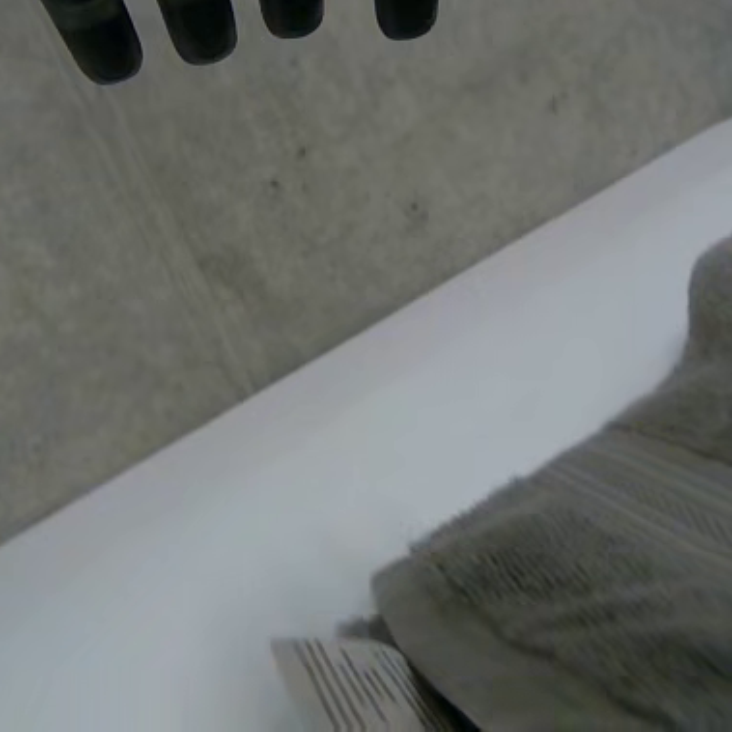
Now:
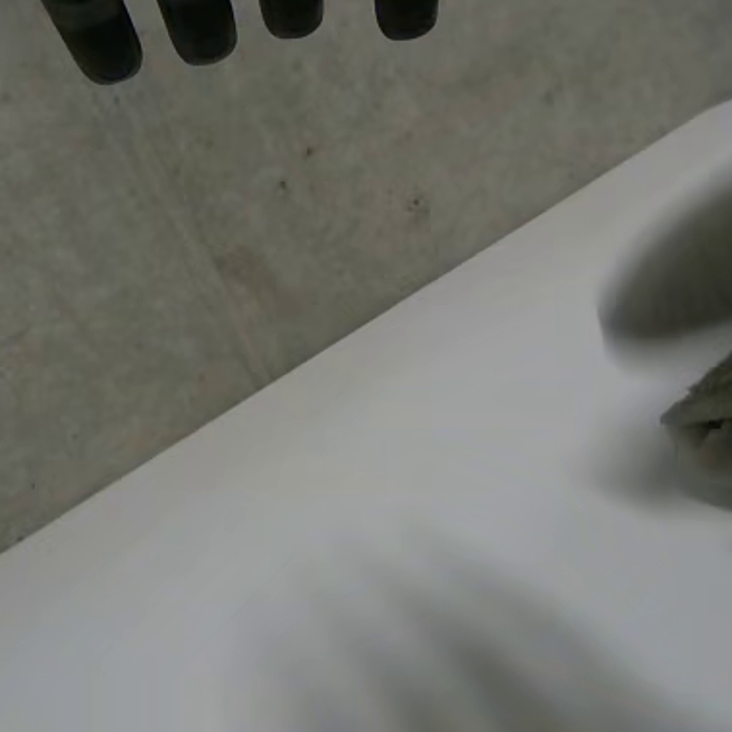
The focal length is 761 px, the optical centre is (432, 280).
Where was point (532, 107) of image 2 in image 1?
[536, 114]
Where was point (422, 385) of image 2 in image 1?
[423, 394]
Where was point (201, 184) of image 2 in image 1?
[186, 178]
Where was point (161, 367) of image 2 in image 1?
[135, 375]
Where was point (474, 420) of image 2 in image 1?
[486, 429]
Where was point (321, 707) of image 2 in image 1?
out of view
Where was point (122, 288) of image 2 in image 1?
[96, 287]
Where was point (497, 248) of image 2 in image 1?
[498, 258]
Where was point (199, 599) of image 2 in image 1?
[168, 630]
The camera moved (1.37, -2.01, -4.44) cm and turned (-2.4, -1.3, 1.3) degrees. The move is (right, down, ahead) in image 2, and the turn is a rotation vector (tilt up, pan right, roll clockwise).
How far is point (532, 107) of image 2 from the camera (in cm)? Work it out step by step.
In image 1: (536, 114)
Lens distortion: small
Without the rotation = (536, 114) rotated by (2.4, 1.3, -1.3) degrees = (551, 77)
Disparity in y = 77 − 107 = -30 px
Pixels from centre = 77 − 280 = -203 px
Depth = (focal length × move down − pixels from centre × move ahead) / disparity = (761 × (-2.01) − (-203) × (-4.44)) / (-30) = (-1529.61 − 901.32) / (-30) = -2430.93 / (-30) = 81.0 cm
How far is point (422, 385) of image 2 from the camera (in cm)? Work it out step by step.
In image 1: (423, 394)
Lens distortion: small
Without the rotation = (423, 394) rotated by (2.4, 1.3, -1.3) degrees = (442, 362)
Disparity in y = 362 − 385 = -23 px
Pixels from centre = 362 − 280 = 82 px
Depth = (focal length × move down − pixels from centre × move ahead) / disparity = (761 × (-2.01) − 82 × (-4.44)) / (-23) = (-1529.61 − (-364.08)) / (-23) = -1165.53 / (-23) = 50.7 cm
